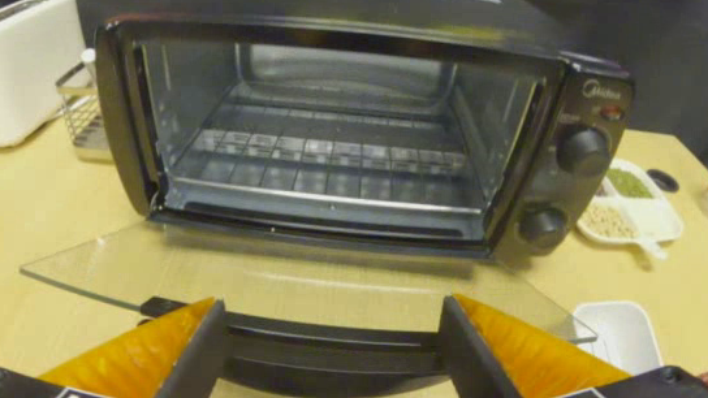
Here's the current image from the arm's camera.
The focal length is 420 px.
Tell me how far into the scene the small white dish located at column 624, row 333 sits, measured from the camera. About 24.9 centimeters.
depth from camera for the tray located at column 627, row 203 About 39.2 centimeters.
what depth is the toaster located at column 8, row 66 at About 33.0 centimeters.
